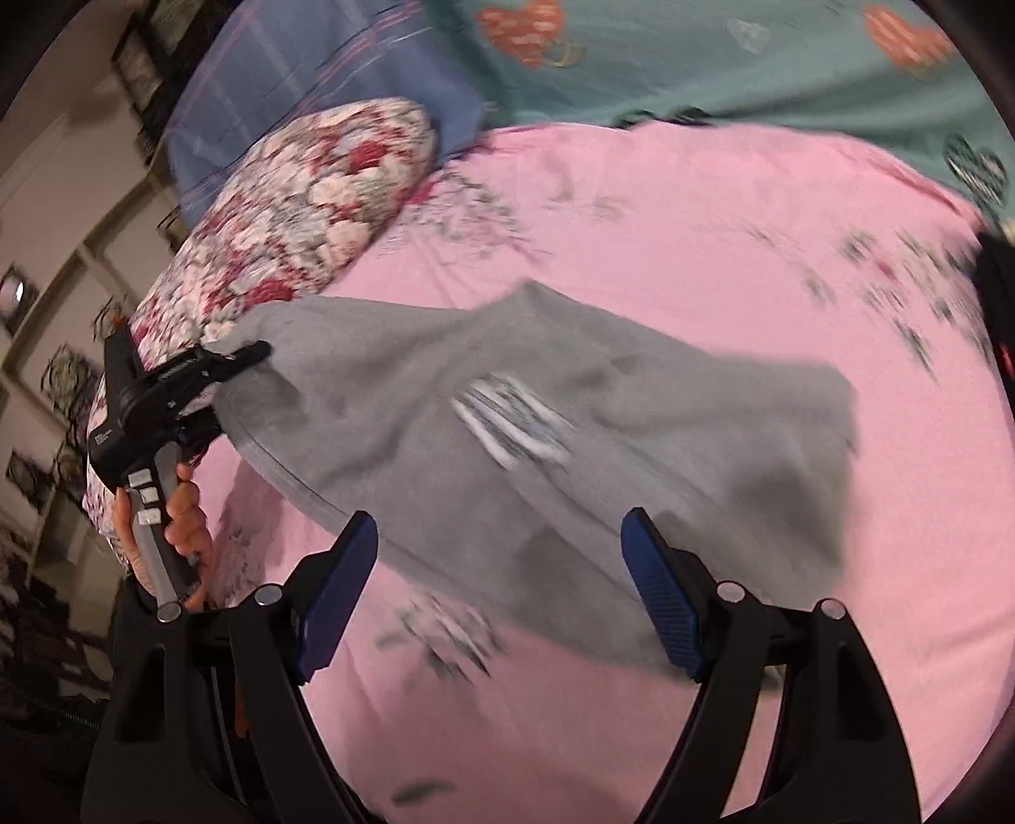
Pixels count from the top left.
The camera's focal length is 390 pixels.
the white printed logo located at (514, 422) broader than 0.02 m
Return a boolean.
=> True
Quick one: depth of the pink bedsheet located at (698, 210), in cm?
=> 32.2 cm.
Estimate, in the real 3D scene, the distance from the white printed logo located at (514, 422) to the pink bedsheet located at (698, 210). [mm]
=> 296 mm.
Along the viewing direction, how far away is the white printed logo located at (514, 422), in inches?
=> 9.7 in.
